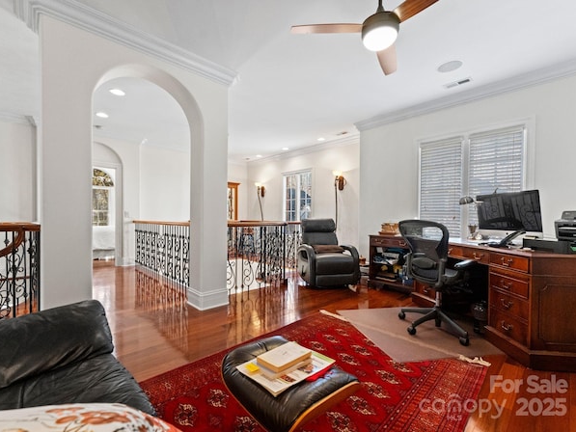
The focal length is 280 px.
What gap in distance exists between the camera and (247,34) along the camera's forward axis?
2654 millimetres

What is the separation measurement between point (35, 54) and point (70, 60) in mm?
1172

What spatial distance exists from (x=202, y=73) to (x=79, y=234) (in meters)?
2.15

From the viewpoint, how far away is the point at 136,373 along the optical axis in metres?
1.96

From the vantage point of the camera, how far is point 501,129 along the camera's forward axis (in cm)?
375

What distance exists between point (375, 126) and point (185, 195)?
16.5 feet

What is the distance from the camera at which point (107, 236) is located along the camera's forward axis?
21.9 feet

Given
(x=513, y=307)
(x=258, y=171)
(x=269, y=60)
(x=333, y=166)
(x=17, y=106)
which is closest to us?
(x=513, y=307)

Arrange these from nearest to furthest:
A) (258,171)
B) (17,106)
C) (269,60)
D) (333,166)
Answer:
(269,60) → (17,106) → (333,166) → (258,171)

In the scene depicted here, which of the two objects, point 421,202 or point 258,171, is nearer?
point 421,202

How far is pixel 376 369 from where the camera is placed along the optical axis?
2.09m

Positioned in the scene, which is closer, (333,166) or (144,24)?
(144,24)

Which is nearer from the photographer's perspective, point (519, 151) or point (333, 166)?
point (519, 151)

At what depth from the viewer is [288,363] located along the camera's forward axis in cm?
135

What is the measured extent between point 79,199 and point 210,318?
172cm

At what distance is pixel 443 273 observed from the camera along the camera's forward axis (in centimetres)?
264

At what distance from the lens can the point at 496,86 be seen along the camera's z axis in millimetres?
3687

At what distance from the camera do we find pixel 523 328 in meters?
2.28

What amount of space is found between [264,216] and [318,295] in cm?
494

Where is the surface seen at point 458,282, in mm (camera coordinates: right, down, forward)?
(1654, 641, 2722)

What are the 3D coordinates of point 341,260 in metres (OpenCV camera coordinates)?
(0.79, 0.67, 4.16)

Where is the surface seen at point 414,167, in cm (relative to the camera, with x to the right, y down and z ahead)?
(207, -80, 460)

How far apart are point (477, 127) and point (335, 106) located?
2038 millimetres
